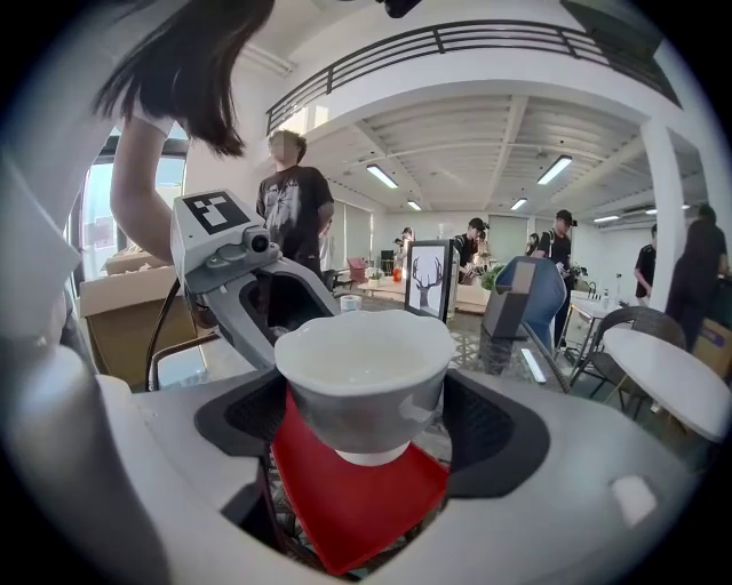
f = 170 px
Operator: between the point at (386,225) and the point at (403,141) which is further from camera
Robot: the point at (386,225)
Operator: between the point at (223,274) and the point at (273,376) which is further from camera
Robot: the point at (223,274)
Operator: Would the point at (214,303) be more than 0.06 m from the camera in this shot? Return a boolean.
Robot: true
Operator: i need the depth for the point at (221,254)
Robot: 0.128 m
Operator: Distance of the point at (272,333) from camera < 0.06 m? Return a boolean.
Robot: false
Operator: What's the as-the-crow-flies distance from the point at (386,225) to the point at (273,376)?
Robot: 5.509 m
